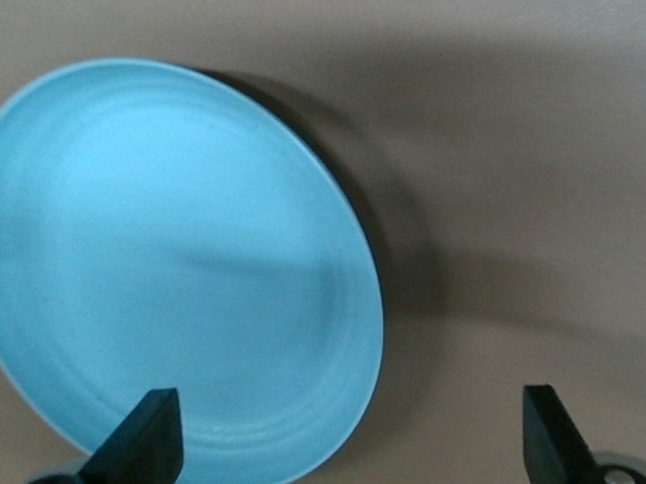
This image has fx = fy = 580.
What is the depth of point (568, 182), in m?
0.22
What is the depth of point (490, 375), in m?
0.25
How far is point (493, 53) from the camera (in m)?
0.21
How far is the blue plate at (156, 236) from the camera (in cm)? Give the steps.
Real size ≈ 20.8 cm
Opposite edges: (2, 109), (339, 446)
Apparent size = √((339 - 2)² + (446 - 109)²) = 477 px
Depth = focal length × real size / apparent size = 580 × 20.8 / 477 = 25.3 cm
